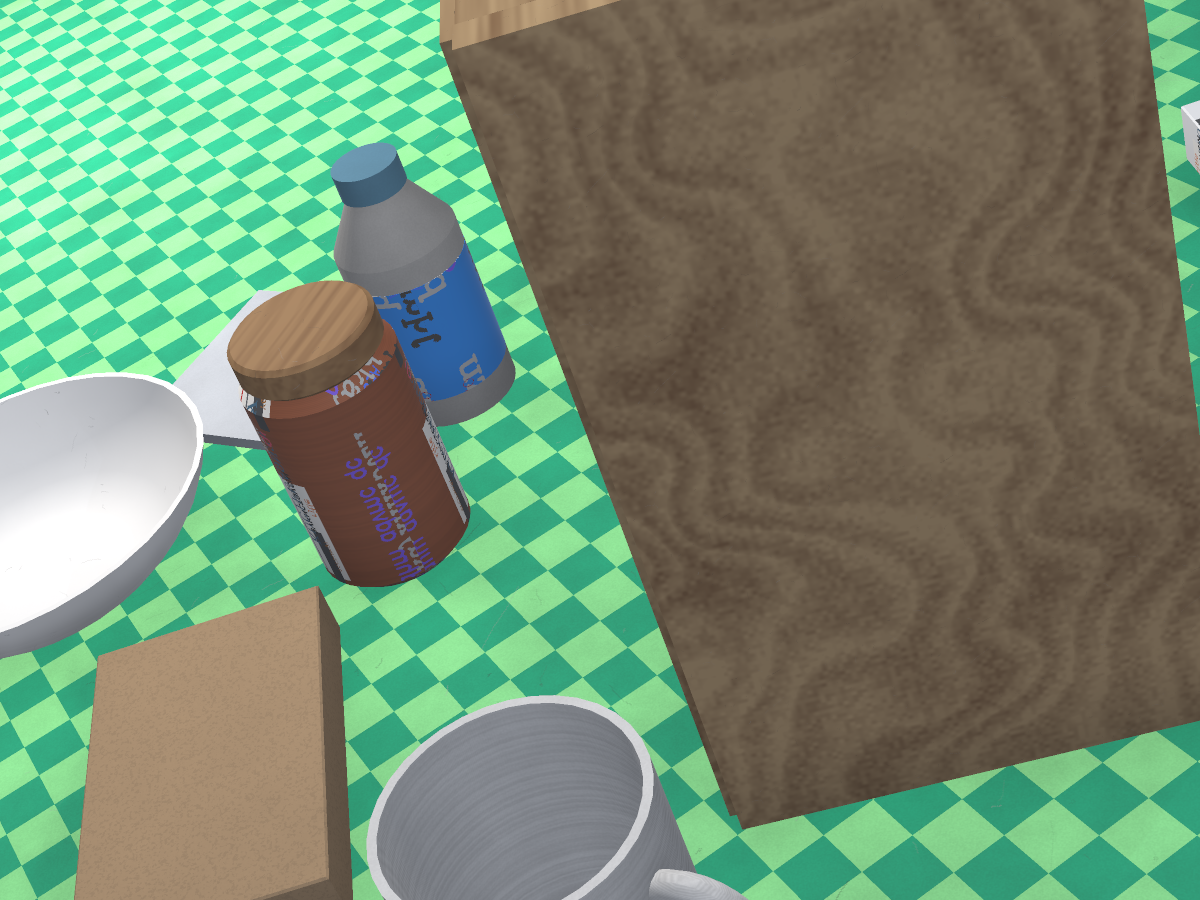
> The bottle at (421, 283) and the spot at (4, 334): which one is nearer to the camera?
The bottle at (421, 283)
> The jar at (349, 433) — depth in centimeters? No need to be exact. Spell it out.
Seventy-six centimetres
> Camera-to-spot at (138, 328) range in centimeters? No need to be exact. Spell it out.
One hundred four centimetres
